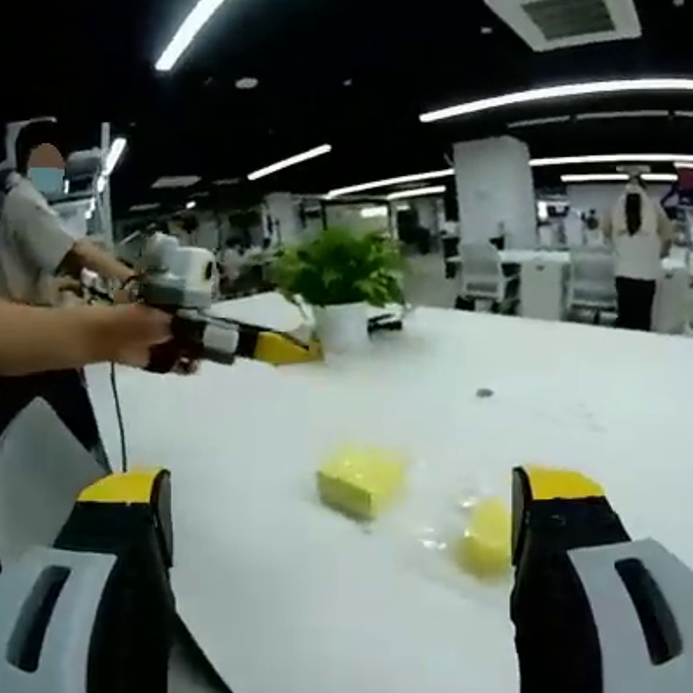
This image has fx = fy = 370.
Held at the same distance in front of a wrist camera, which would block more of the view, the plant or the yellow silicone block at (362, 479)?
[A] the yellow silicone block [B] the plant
[B] the plant
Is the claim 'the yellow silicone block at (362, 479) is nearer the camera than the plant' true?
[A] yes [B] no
[A] yes
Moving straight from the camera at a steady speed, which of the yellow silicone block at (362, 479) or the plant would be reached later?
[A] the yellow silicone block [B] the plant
[B] the plant
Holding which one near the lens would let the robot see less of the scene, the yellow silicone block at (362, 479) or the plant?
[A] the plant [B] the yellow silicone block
[A] the plant
